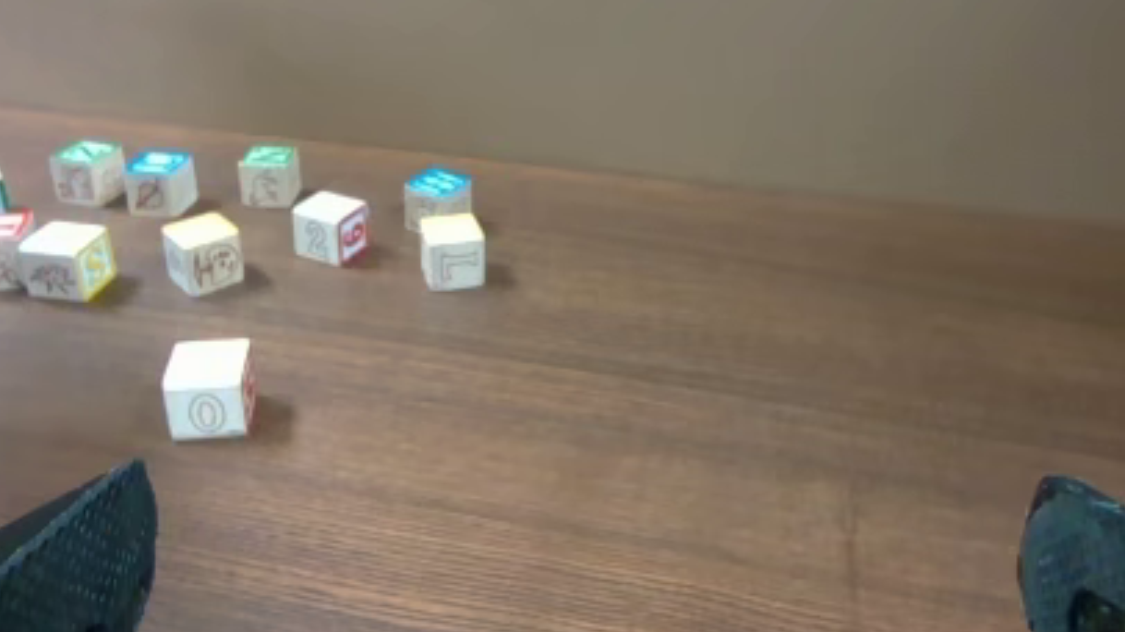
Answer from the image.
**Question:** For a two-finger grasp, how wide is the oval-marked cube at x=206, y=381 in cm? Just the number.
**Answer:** 3.4

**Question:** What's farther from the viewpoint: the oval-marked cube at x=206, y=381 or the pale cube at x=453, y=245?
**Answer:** pale cube

